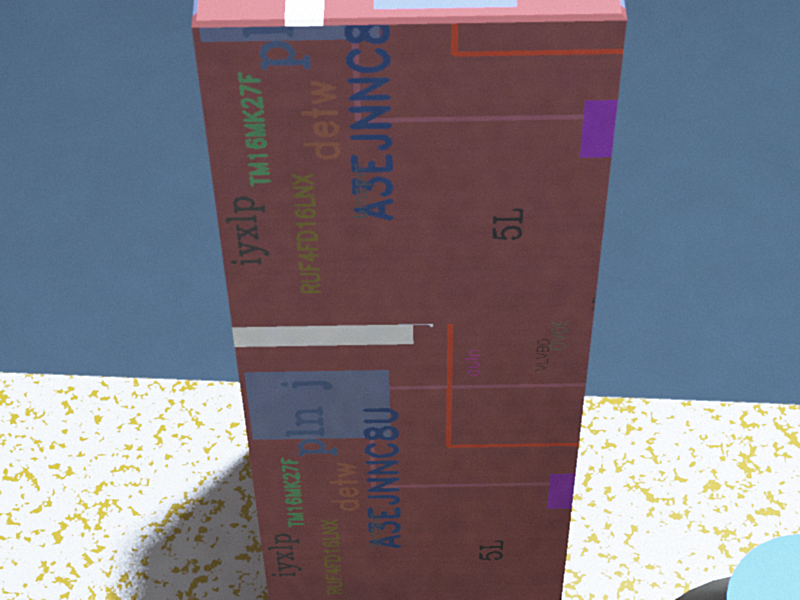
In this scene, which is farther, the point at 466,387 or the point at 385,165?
the point at 466,387

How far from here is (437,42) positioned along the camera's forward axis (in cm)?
28.3

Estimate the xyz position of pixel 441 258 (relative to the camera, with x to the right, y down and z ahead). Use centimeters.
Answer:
(0.8, -0.8, 32.3)

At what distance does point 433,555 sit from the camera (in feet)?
1.314

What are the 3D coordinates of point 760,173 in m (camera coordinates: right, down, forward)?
(0.379, -0.133, 1.853)

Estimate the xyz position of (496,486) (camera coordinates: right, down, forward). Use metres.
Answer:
(0.021, 0.040, 0.380)

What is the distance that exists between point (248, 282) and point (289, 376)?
0.029 m

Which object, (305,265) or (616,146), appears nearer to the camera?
(305,265)

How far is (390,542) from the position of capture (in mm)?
396

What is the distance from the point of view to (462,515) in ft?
1.273

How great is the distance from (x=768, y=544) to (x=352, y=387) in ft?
0.292

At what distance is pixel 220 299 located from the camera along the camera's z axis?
175.0cm

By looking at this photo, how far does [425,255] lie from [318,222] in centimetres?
2.1

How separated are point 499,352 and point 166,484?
154 millimetres

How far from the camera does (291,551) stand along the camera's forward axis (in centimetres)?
39.9

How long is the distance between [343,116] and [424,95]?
0.56 inches

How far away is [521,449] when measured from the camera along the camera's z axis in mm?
369

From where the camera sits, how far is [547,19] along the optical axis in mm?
279

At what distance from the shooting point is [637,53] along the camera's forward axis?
6.482 feet

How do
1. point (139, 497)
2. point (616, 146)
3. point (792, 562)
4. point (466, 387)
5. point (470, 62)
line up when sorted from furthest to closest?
point (616, 146) > point (139, 497) > point (466, 387) > point (792, 562) > point (470, 62)

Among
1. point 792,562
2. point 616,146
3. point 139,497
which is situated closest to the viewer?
point 792,562

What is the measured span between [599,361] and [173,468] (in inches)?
49.11
